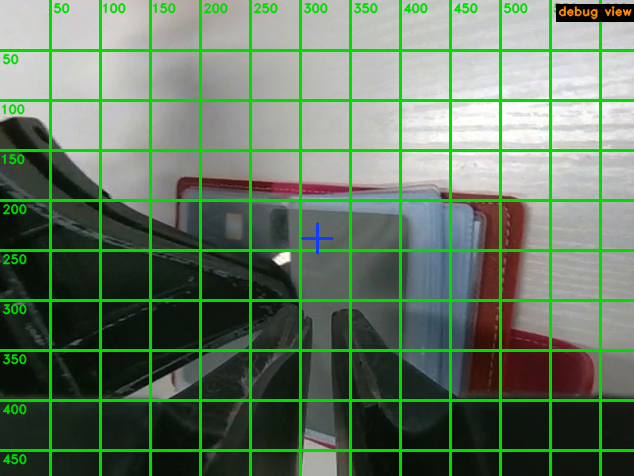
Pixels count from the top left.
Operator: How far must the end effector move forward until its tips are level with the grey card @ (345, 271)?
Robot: I'd say 0.031 meters.
